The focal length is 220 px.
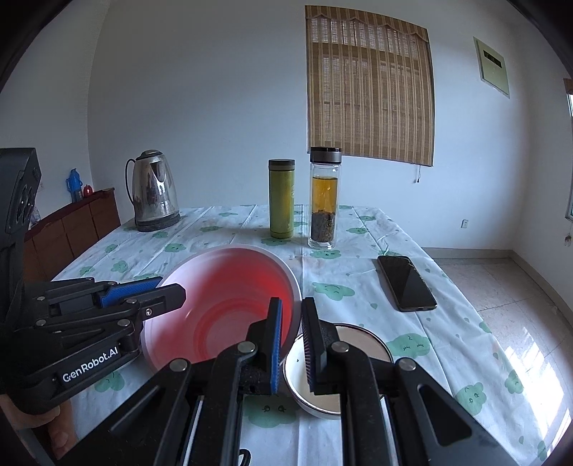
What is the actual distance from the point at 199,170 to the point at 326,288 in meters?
1.791

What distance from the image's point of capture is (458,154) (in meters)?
1.510

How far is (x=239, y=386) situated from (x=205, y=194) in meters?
1.993

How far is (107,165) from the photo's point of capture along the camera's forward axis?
171.9cm

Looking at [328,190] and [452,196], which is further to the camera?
[452,196]

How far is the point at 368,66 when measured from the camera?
1294 millimetres

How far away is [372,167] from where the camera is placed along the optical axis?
1.690m

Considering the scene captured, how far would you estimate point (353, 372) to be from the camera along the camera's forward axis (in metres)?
0.063

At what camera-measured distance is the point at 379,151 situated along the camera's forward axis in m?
1.632

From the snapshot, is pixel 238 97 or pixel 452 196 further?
pixel 452 196

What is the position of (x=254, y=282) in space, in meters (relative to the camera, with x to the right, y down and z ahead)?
(-0.026, 0.027, 0.165)

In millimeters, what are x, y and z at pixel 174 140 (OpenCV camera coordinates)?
(-1031, -958, 1623)

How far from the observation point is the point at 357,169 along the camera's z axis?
1.711 m

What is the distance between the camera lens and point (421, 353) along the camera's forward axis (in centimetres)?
22.3

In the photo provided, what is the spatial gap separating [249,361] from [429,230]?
2.292 m

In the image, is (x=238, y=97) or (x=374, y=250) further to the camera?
(x=238, y=97)

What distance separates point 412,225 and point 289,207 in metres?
1.802

